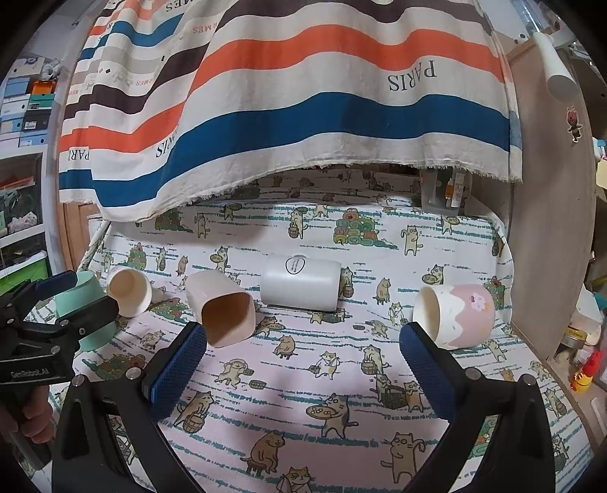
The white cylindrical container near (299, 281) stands 3.0 inches high.
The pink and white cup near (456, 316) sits 8.2 inches from the camera.
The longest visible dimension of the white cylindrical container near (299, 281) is 4.3 inches.
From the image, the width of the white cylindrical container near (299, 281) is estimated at 2.9 inches.
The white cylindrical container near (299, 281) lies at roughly 12.6 inches from the camera.
